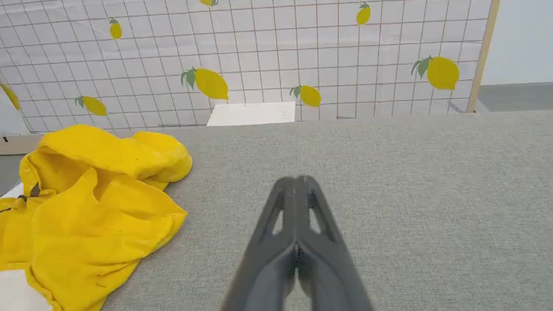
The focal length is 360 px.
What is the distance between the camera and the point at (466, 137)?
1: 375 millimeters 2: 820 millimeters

1: 375 millimeters

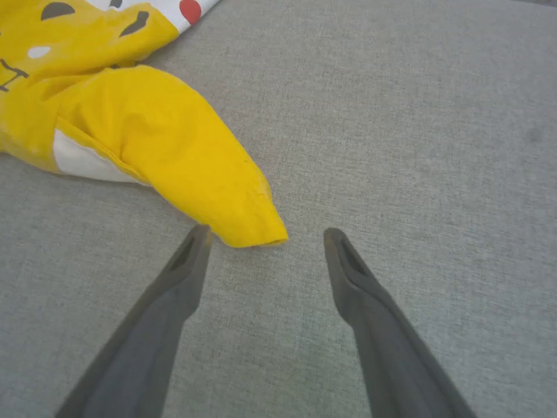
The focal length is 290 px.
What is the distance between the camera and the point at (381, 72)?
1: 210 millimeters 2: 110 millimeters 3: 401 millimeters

1: 210 millimeters

